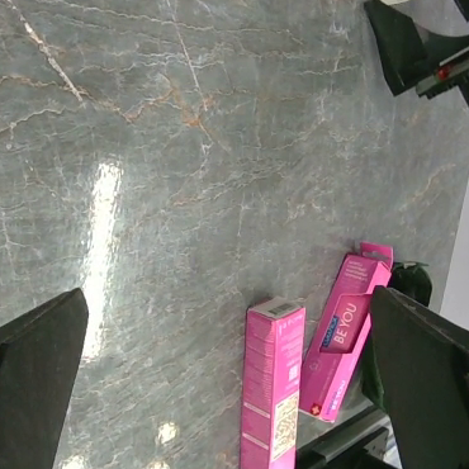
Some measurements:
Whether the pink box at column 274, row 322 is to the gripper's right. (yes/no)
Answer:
yes
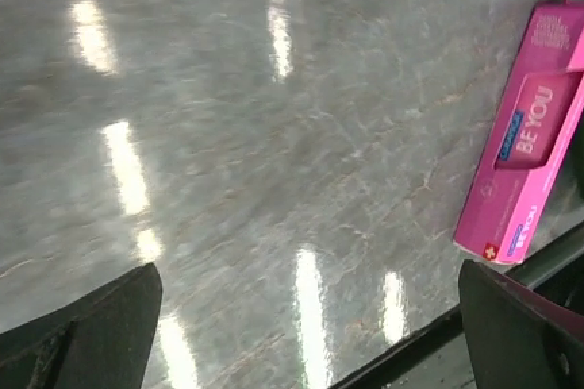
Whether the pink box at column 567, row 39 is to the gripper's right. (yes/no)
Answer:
yes
